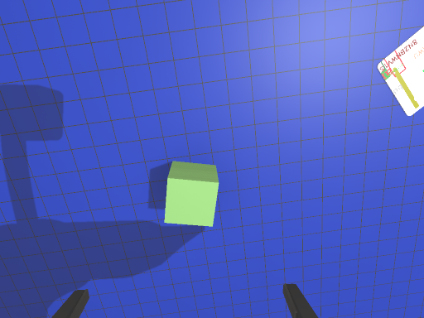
Depth check: which is nearer the camera, the surface at <50, 182> or the block near <191, 194>? Tell me briefly. -> Looks like the block near <191, 194>.
Is the surface at <307, 241> less than 10 cm from the camera? Write 1 for yes and 0 for no. -> 0
How far away from the viewer does the surface at <353, 90> sit? Tell me briefly. -> 20.5 cm, roughly.
checking depth order, the surface at <229, 172> or the surface at <84, 51> nearer the camera? Answer in a sentence. -> The surface at <84, 51> is closer to the camera.
Nearer to camera: the surface at <116, 175>, or the surface at <111, 41>? Tell me briefly. -> Going with the surface at <111, 41>.
